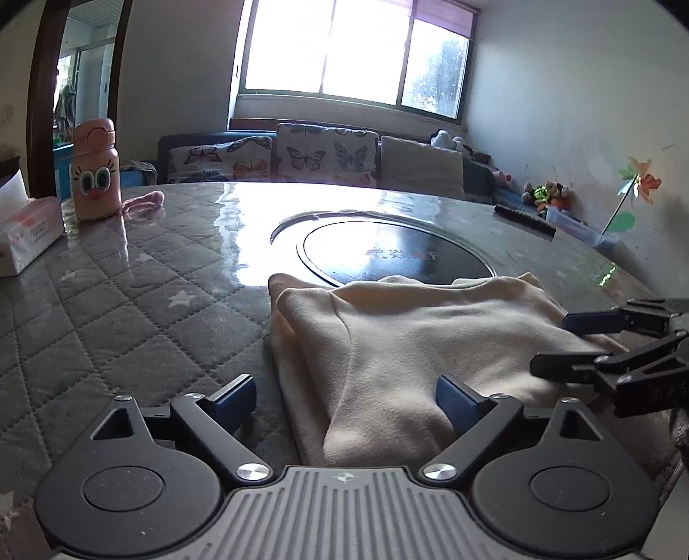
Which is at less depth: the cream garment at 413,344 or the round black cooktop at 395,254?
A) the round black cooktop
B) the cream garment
B) the cream garment
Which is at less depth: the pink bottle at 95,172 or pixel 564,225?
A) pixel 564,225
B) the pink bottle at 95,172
B) the pink bottle at 95,172
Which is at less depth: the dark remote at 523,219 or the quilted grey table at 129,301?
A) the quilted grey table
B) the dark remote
A) the quilted grey table
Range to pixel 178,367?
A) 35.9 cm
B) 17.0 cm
B) 17.0 cm
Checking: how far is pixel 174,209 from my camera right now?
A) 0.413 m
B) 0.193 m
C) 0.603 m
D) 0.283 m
A) 0.413 m
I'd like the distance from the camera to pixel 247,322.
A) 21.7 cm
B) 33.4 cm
A) 21.7 cm
